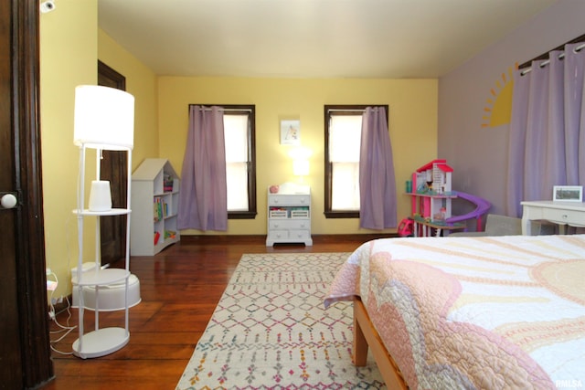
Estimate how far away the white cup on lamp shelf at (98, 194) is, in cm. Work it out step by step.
Edge pixels: (100, 180), (100, 211)
True span ≈ 15.8 cm
Span in the image = 211 − 180 = 31 px
Focal length ≈ 270 px
Depth = focal length × true span / span in the image = 270 × 15.8 / 31 = 137.6 cm
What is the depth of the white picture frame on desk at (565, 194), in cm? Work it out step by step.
Edge pixels: (552, 193), (583, 193)
True span ≈ 22.7 cm
Span in the image = 583 − 552 = 31 px
Depth = focal length × true span / span in the image = 270 × 22.7 / 31 = 197.7 cm
